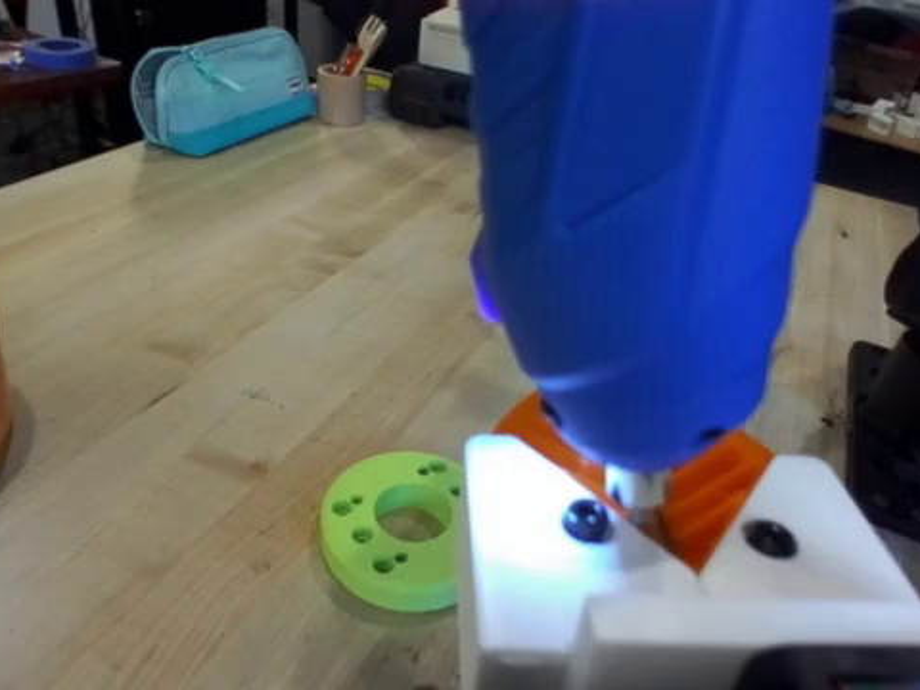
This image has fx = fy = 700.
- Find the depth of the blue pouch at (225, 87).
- 29.2 inches
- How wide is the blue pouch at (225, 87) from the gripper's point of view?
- 4.4 inches
